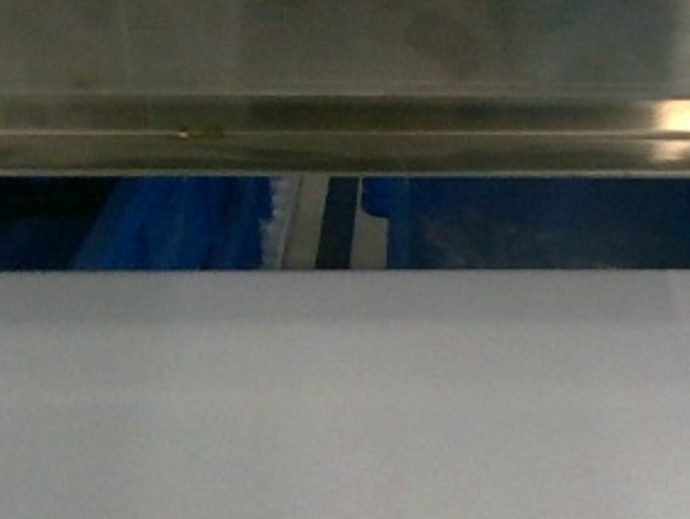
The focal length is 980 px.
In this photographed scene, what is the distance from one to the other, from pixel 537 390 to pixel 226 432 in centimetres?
12.6

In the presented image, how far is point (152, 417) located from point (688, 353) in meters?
0.225

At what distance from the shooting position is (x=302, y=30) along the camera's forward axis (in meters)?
0.336

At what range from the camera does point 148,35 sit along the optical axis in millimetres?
341

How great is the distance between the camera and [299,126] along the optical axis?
1.186 ft

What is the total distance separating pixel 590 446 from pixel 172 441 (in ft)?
0.536

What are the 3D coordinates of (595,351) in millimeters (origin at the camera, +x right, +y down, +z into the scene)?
(108, 39, 413)

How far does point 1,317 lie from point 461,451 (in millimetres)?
210

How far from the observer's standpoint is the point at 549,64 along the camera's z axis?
13.34 inches

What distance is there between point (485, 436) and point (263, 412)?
0.294 feet

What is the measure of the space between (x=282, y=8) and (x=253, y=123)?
0.150 feet

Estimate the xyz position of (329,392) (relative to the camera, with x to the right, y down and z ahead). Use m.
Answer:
(-0.006, 0.055, 0.401)

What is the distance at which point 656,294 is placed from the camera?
0.437 m

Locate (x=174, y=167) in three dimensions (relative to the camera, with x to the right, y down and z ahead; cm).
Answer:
(-6.2, -3.3, 38.2)

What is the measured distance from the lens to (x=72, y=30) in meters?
0.341

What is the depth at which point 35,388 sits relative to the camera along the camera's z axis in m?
0.411

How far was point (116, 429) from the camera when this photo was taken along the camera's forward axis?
0.392 metres

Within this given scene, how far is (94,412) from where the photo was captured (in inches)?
15.74
